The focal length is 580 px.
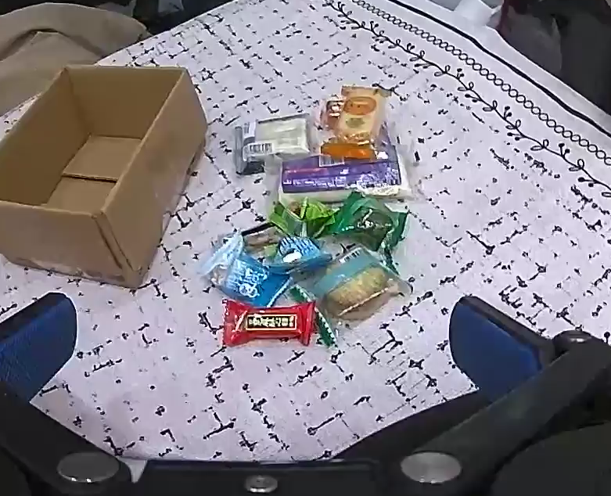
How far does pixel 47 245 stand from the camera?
0.45 m

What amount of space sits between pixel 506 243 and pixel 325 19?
0.39 meters

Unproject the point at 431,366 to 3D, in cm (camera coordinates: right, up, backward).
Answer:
(8.7, -8.4, -39.3)

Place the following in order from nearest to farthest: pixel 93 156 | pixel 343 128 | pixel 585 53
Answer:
1. pixel 343 128
2. pixel 93 156
3. pixel 585 53

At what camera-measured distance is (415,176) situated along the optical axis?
507 millimetres

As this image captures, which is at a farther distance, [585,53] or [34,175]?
[585,53]

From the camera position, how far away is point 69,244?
0.44 m

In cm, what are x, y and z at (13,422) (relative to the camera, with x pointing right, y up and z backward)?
(-3.6, -2.3, -6.5)

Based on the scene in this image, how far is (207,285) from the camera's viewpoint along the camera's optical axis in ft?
1.55

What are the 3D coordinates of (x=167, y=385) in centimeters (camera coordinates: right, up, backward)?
(-10.1, -10.5, -42.3)

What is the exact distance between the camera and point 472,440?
0.220ft

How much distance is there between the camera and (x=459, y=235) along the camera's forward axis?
45.8 centimetres

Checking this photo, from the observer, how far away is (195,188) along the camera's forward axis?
1.798 ft

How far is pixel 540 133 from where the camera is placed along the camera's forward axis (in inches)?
19.99

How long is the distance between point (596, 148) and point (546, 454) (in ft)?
1.63

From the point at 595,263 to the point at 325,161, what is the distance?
0.24 m

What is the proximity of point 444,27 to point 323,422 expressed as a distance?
459 mm

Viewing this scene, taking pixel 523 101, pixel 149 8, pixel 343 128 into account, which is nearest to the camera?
pixel 343 128

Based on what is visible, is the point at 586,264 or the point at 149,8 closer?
the point at 586,264

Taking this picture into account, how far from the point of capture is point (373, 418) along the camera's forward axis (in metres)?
0.38

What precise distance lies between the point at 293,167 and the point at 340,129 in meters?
0.05

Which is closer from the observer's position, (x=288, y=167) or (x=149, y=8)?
(x=288, y=167)

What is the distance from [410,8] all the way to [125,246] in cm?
45.4
